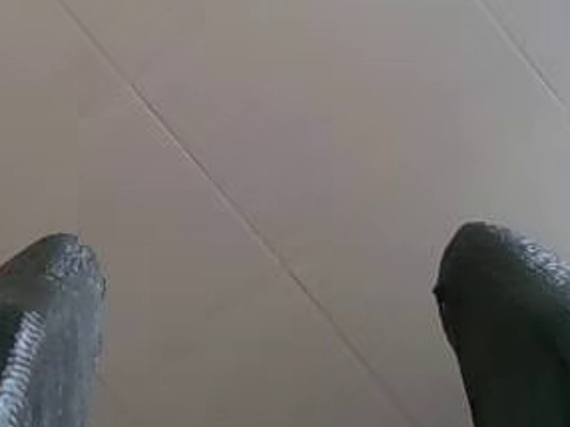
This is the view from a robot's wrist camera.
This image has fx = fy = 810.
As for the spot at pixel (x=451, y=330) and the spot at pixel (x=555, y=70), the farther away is the spot at pixel (x=555, y=70).
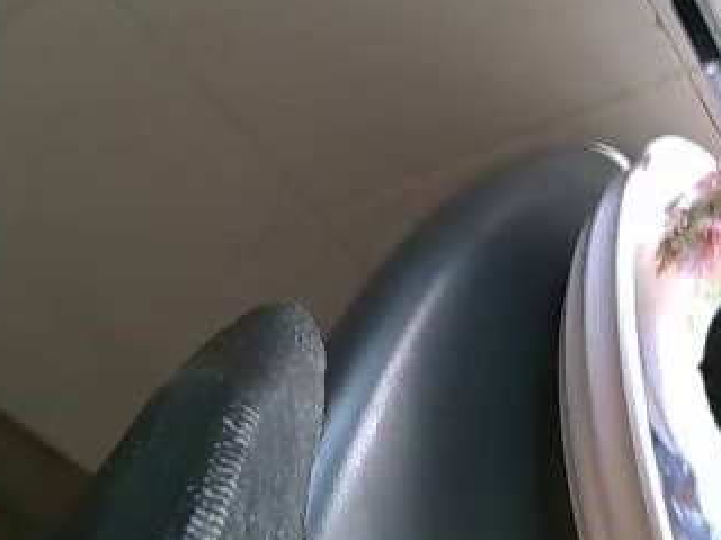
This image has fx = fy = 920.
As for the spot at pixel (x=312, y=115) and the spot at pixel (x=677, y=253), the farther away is the spot at pixel (x=312, y=115).
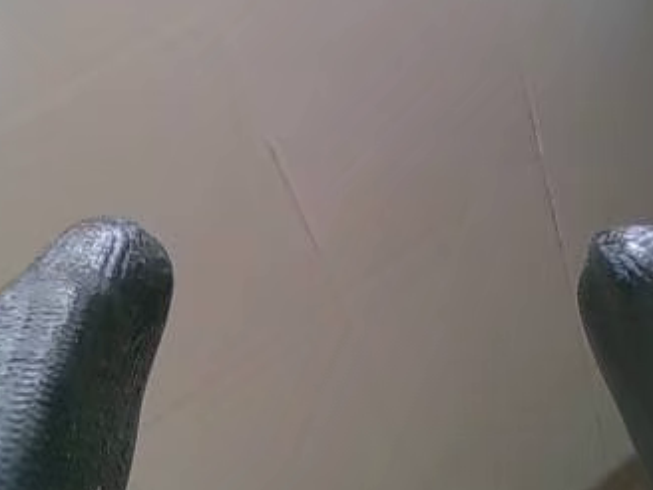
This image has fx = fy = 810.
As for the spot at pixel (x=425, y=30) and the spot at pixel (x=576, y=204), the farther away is the spot at pixel (x=576, y=204).
